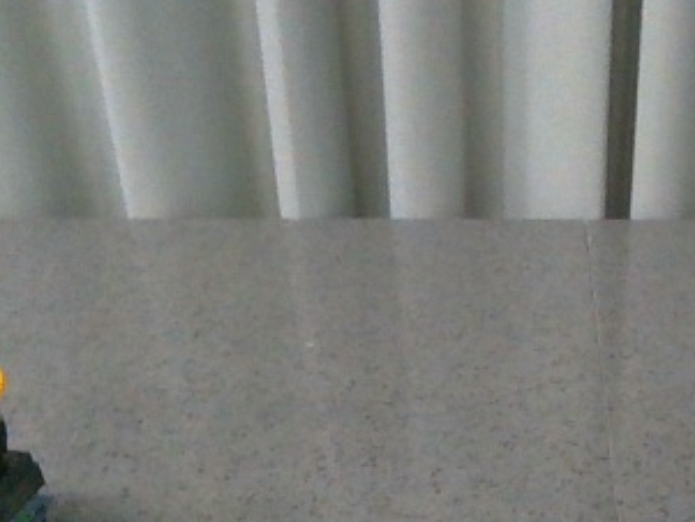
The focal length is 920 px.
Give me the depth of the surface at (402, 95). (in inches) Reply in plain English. The z-distance from the camera to the surface at (402, 95) is 26.7 in.
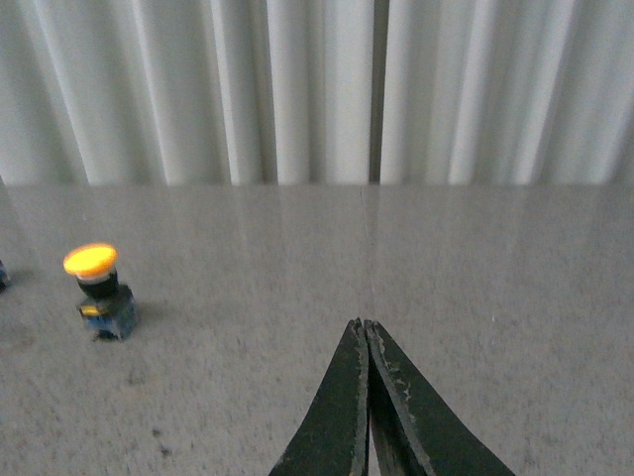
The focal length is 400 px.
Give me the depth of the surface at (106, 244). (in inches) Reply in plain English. The z-distance from the camera to the surface at (106, 244) is 19.5 in.
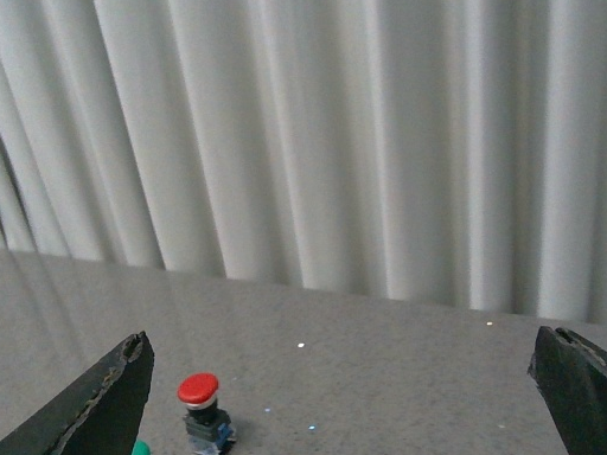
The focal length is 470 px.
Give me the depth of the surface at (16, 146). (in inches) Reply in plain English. The z-distance from the camera to the surface at (16, 146) is 38.2 in.
